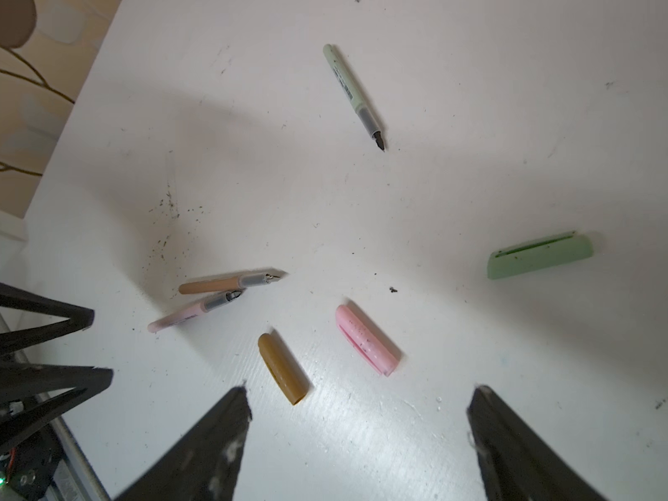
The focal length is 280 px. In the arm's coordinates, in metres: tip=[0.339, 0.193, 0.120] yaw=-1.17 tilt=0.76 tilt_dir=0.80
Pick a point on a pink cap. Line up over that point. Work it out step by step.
Pink cap: pixel (361, 338)
Spot straight below the gripper: (413, 359)
Error right in the image ~ -0.035 m
Error up in the image ~ 0.013 m
Image right, in the arm's axes = (cos(yaw), sin(yaw)) = (cos(-1.17), sin(-1.17)) = (0.390, -0.921)
Image up, in the arm's axes = (-sin(yaw), cos(yaw)) = (0.921, 0.390)
Move = error right * image right + error up * image up = -0.035 * (0.390, -0.921) + 0.013 * (0.921, 0.390) = (-0.002, 0.037) m
Goal = tip + move = (0.339, 0.193) + (-0.002, 0.037) = (0.337, 0.230) m
Distance to move = sqrt((-0.002)**2 + 0.037**2) = 0.037 m
Lined up before moving (within 0.02 m)? 0.037 >= 0.02, so no
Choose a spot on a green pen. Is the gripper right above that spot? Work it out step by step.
Green pen: pixel (347, 82)
Spot straight below the gripper: (413, 359)
Error right in the image ~ -0.048 m
Error up in the image ~ 0.221 m
Image right, in the arm's axes = (cos(yaw), sin(yaw)) = (cos(-1.17), sin(-1.17)) = (0.390, -0.921)
Image up, in the arm's axes = (-sin(yaw), cos(yaw)) = (0.921, 0.390)
Move = error right * image right + error up * image up = -0.048 * (0.390, -0.921) + 0.221 * (0.921, 0.390) = (0.185, 0.130) m
Goal = tip + move = (0.339, 0.193) + (0.185, 0.130) = (0.524, 0.323) m
Distance to move = sqrt(0.185**2 + 0.130**2) = 0.226 m
Lined up (within 0.02 m)? 0.226 >= 0.02, so no
